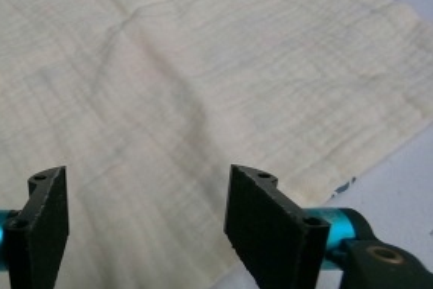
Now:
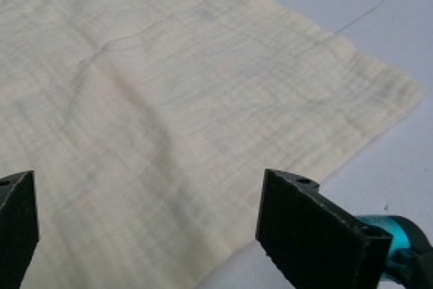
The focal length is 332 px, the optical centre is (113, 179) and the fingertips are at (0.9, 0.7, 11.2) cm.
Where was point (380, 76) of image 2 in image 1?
out of view
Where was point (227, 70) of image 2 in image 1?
[268, 40]
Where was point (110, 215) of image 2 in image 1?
[138, 193]
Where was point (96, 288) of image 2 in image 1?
[122, 269]
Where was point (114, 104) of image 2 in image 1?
[144, 74]
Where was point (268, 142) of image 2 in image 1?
[313, 120]
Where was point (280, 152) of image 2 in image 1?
[326, 132]
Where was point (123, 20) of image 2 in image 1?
out of view
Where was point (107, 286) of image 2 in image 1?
[133, 268]
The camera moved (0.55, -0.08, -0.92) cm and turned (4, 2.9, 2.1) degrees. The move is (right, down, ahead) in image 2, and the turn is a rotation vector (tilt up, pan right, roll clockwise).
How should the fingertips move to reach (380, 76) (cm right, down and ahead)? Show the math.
In image 1: out of view, so can't triangulate
Depth by eye: about 20.0 cm
Right of the camera: about 16.3 cm
Down from the camera: about -6.2 cm
Offset = (right, down, depth) - fingertips = (16.3, -6.2, 20.0) - (0.9, 0.7, 11.2) = (15.4, -6.9, 8.8) cm
Between the fingers? no
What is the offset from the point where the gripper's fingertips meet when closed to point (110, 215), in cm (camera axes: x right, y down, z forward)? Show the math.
In image 1: (138, 193)
Lens distortion: small
Without the rotation = (138, 193) rotated by (-4, -2.9, -2.1) degrees = (122, 216)
Parallax in x = 122 - 110 = 12 px
Pixels from centre = 122 - 113 = 9 px
Depth = (focal length * move right - pixels from centre * move ahead) / parallax = (332 * 0.55 - 9 * (-0.92)) / 12 = (182.6 - (-8.28)) / 12 = 190.88 / 12 = 15.9 cm
Right of the camera = (x - centre x) * depth / focal length = (110 - 113) * 15.9 / 332 = -0.1 cm
Down from the camera = (y - centre y) * depth / focal length = (215 - 179) * 15.9 / 332 = 1.7 cm
Offset = (right, down, depth) - fingertips = (-0.1, 1.7, 15.9) - (0.9, 0.7, 11.2) = (-1.0, 1.0, 4.7) cm
Between the fingers? no
